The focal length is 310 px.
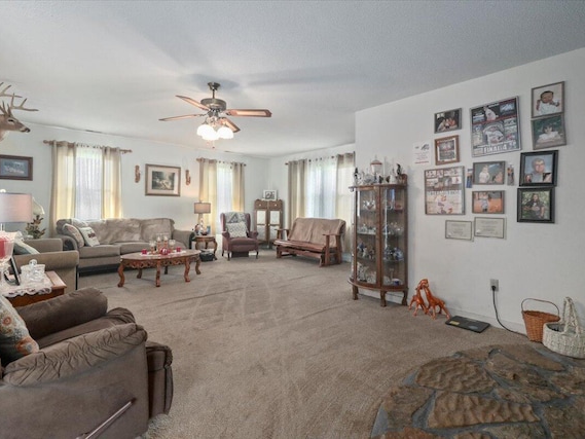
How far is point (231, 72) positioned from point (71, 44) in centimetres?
136

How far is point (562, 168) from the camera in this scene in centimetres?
268

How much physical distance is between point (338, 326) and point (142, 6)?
3031 mm

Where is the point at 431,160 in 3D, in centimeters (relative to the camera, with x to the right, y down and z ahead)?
(157, -67, 350)

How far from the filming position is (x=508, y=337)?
276cm

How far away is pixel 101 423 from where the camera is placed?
4.13 ft

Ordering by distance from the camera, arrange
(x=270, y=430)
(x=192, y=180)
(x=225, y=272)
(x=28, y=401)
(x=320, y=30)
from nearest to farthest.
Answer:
(x=28, y=401) < (x=270, y=430) < (x=320, y=30) < (x=225, y=272) < (x=192, y=180)

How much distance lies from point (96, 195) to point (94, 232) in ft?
3.20

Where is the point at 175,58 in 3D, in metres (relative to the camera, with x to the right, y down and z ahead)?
(-1.07, -1.47, 2.78)

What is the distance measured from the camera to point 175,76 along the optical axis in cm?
318

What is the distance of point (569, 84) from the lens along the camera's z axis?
2.66 metres

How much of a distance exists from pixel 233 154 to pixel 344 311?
5.61m

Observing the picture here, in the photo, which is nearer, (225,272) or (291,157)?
(225,272)

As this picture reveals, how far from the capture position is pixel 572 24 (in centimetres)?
226

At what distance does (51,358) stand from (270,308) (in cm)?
245

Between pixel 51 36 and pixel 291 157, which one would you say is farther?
pixel 291 157

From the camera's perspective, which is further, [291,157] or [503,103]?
[291,157]

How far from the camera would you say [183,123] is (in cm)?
510

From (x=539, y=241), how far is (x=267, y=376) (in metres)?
2.65

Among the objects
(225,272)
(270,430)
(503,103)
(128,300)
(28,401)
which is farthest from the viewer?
(225,272)

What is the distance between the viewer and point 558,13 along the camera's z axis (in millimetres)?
2143

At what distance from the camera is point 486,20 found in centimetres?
222

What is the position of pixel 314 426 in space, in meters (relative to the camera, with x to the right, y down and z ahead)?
(0.11, 1.09, 1.62)
